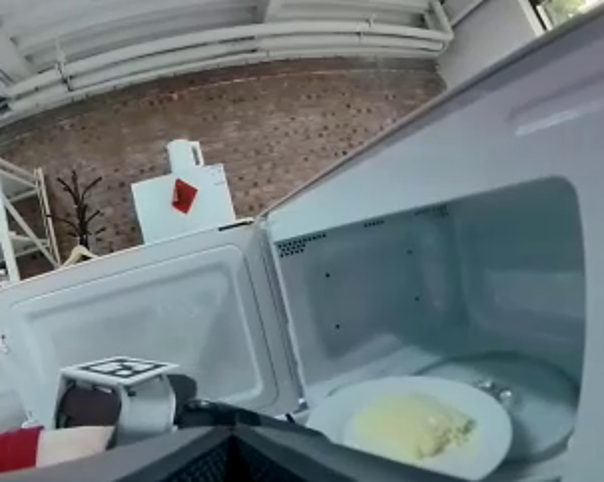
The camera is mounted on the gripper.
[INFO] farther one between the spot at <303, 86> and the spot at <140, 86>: spot at <303, 86>
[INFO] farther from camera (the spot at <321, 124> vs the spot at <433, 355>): spot at <321, 124>
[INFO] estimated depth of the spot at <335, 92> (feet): 7.6
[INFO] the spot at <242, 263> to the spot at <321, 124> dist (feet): 7.1
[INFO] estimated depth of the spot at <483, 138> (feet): 0.3
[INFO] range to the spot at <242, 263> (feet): 1.0
